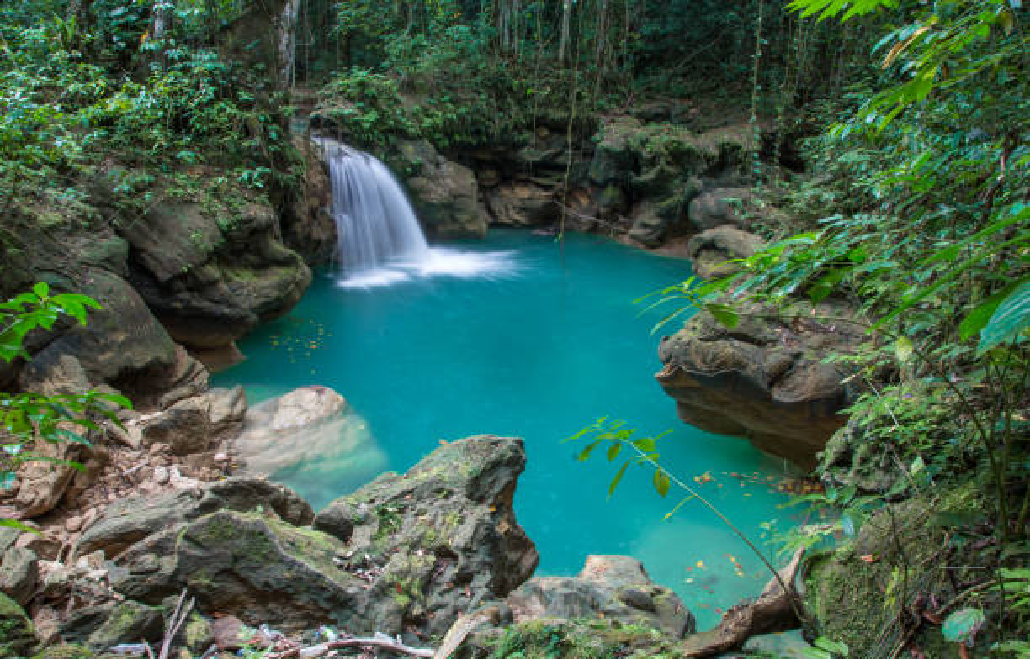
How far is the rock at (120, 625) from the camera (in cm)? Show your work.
Edges: (85, 641), (163, 629)
Real size ≈ 28.6 cm
Apparent size = √((163 − 85)² + (641 − 629)²) = 79 px
Focal length ≈ 610 px
Depth = focal length × real size ÷ apparent size = 610 × 28.6 ÷ 79 = 220.8 cm
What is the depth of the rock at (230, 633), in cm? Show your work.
Edges: (230, 616), (230, 651)
Real size ≈ 13.7 cm
Apparent size = 651 − 616 = 35 px
Depth = focal length × real size ÷ apparent size = 610 × 13.7 ÷ 35 = 238.8 cm
